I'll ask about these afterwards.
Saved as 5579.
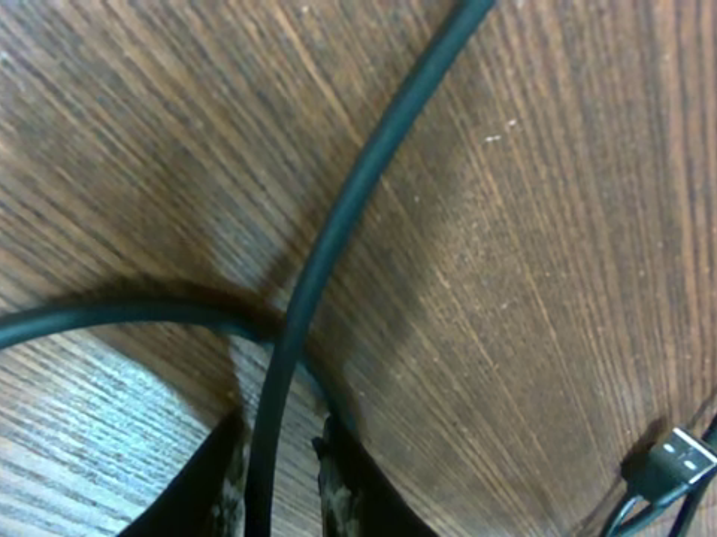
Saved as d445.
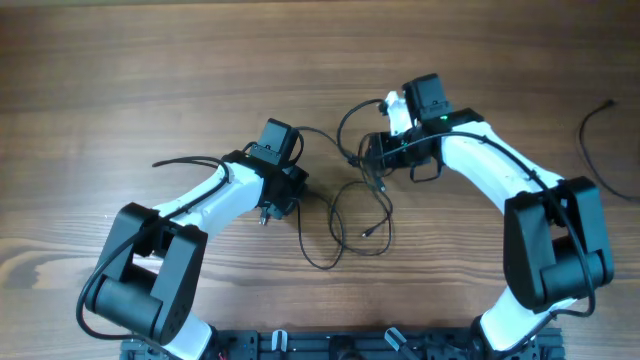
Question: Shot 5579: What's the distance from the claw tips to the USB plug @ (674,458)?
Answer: The distance from the fingertips to the USB plug @ (674,458) is 137 millimeters.

